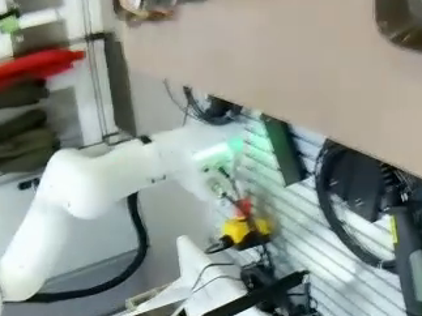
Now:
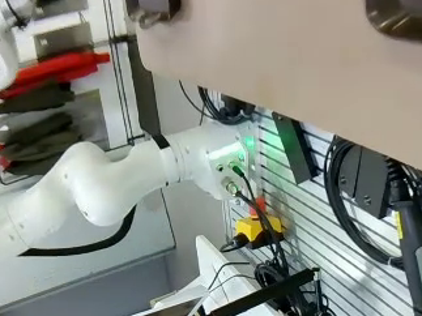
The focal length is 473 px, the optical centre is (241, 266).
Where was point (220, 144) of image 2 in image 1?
[205, 145]
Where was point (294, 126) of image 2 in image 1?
[283, 128]
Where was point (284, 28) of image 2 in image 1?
[283, 32]
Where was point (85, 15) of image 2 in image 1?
[61, 12]
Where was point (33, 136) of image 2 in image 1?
[7, 133]
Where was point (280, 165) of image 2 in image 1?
[267, 167]
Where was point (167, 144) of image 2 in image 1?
[151, 144]
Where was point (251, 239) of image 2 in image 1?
[237, 241]
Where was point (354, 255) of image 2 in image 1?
[343, 257]
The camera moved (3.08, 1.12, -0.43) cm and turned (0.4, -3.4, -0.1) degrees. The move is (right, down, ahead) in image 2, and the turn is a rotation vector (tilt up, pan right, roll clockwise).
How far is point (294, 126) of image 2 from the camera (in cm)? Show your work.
Match in image 1: (283, 128)
Lens distortion: too large to triangulate
Depth ≈ 84.1 cm
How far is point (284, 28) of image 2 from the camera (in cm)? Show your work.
Match in image 1: (283, 32)
Lens distortion: too large to triangulate
Depth ≈ 53.1 cm
